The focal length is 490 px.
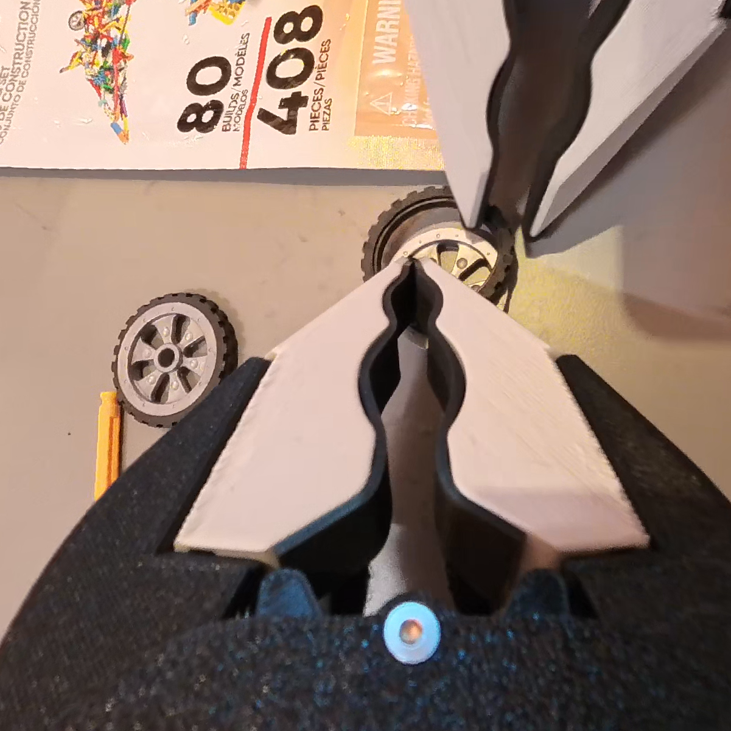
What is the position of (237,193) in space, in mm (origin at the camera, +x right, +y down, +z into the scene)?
(-45, -64, 180)

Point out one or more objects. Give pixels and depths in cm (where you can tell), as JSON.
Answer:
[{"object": "toy wheel", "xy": [437, 249]}, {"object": "spare wheel", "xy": [173, 359], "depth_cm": 18.1}]

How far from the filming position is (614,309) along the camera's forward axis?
133mm

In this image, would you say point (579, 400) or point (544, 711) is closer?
point (544, 711)

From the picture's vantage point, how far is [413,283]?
12.6 cm

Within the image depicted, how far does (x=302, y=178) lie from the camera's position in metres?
0.172

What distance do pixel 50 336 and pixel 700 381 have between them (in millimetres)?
222

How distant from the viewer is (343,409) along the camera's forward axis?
0.282 ft

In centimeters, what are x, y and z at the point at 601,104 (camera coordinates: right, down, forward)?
(5.3, -5.9, 9.8)

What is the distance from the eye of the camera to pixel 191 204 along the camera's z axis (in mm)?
187

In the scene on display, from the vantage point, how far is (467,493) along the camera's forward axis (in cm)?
7.1

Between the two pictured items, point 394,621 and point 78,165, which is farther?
point 78,165

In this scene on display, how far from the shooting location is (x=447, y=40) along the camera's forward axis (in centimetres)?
9.7

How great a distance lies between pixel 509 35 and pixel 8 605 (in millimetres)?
233

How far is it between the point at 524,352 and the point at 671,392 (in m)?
0.062

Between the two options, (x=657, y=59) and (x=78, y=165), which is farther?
(x=78, y=165)

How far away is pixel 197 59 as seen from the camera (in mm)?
187

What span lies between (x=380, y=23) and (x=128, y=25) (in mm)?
116
